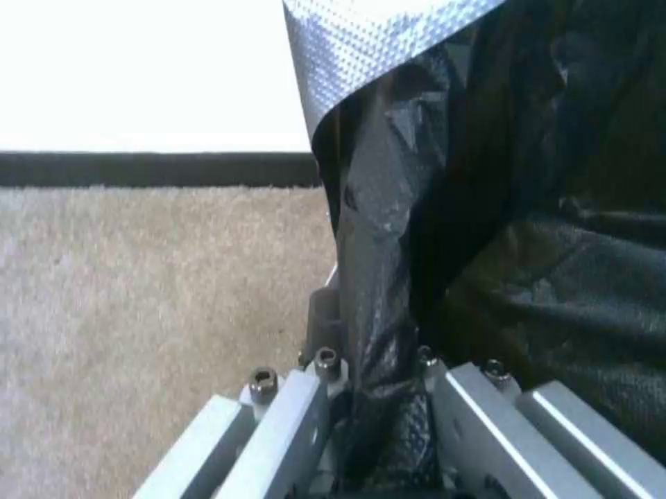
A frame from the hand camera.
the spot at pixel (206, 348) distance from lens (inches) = 17.8
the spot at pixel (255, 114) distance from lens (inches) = 19.2
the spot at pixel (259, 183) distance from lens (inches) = 22.5
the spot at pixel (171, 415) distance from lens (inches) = 16.2
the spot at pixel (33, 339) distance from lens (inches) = 17.0
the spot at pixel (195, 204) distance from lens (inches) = 21.5
